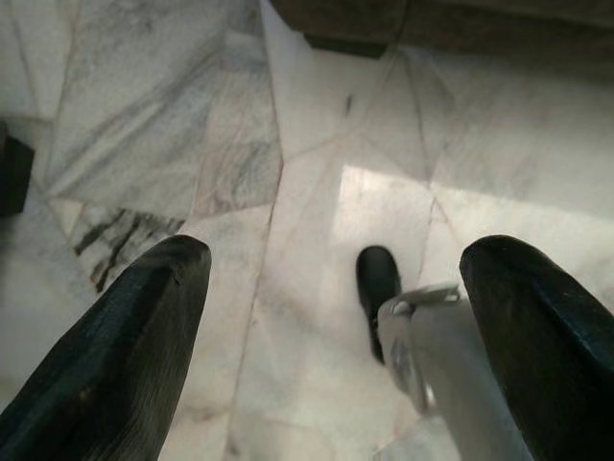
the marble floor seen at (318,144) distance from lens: 0.66 meters
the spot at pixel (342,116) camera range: 0.65 meters
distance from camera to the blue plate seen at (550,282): Not in the image
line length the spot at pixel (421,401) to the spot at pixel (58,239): 0.68 meters
